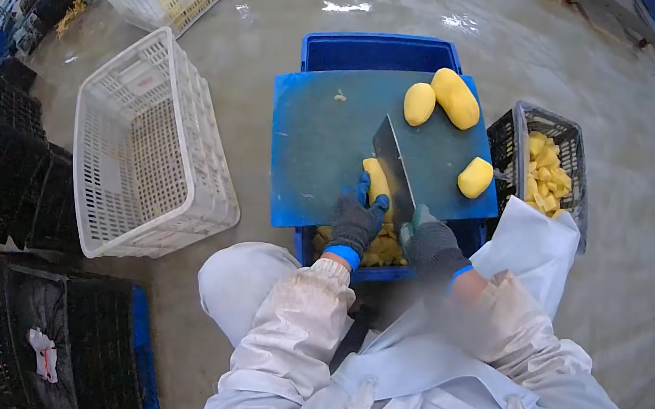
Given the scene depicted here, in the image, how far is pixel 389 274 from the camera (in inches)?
21.83

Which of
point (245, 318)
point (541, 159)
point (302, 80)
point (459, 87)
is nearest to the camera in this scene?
point (245, 318)

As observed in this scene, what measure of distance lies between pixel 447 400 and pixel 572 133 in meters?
0.90

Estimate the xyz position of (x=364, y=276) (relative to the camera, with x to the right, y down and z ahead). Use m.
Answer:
(0.073, 0.142, 0.558)

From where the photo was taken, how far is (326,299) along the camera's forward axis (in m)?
0.35

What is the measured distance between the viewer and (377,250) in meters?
0.66

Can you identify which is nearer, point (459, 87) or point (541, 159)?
point (459, 87)

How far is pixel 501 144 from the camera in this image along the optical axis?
749mm

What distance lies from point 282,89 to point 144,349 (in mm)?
868

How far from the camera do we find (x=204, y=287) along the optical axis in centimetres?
40.2

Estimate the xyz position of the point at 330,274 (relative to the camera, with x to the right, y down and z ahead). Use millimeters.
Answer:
(4, 91, 367)

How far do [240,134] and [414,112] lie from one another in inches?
25.03

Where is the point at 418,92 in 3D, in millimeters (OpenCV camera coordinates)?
(183, -228, 534)

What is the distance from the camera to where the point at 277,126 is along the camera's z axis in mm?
567

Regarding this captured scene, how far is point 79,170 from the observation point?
57.3cm

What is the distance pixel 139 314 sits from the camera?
721mm

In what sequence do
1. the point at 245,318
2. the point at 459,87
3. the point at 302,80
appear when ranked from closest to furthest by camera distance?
the point at 245,318 < the point at 459,87 < the point at 302,80

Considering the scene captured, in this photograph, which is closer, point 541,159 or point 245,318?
point 245,318

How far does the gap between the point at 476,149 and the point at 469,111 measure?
0.08m

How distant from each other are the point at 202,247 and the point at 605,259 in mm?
1473

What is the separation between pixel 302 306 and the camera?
0.34 m

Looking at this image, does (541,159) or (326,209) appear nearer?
(326,209)

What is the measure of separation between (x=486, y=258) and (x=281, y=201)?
39.1cm
